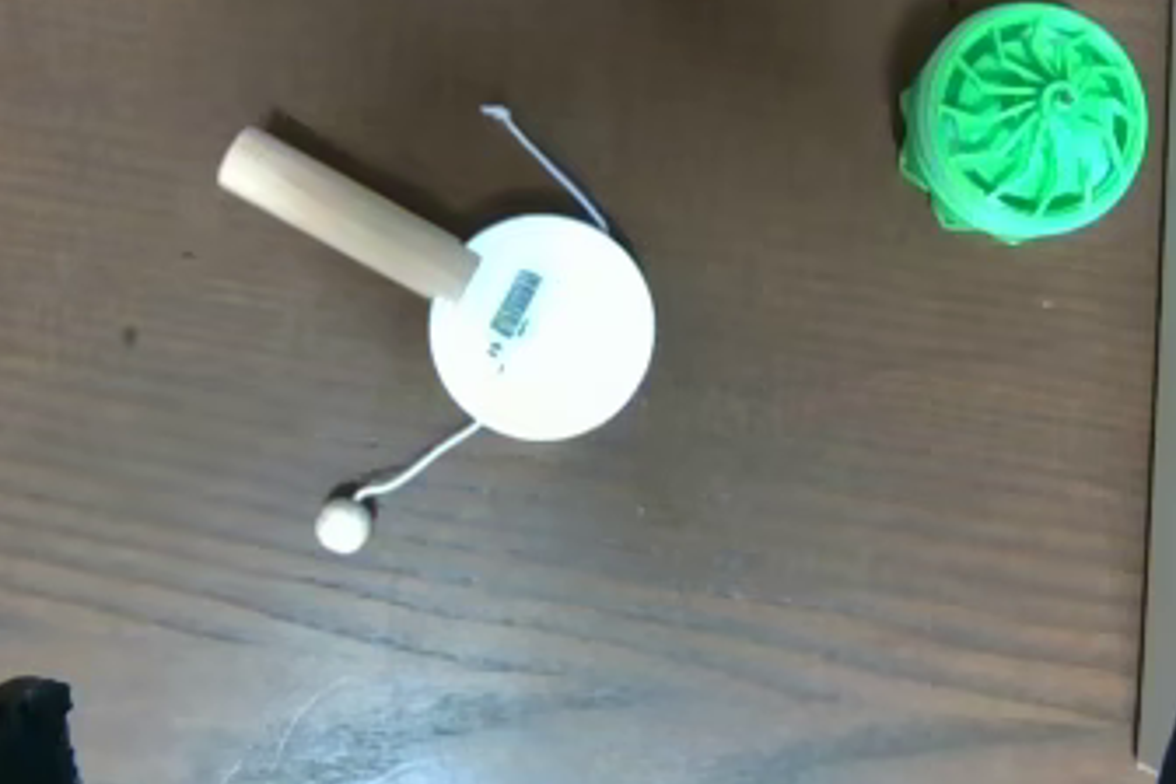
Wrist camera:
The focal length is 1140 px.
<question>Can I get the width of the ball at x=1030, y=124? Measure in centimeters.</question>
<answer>About 5 centimeters.</answer>
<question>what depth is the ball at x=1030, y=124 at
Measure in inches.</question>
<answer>About 10 inches.</answer>
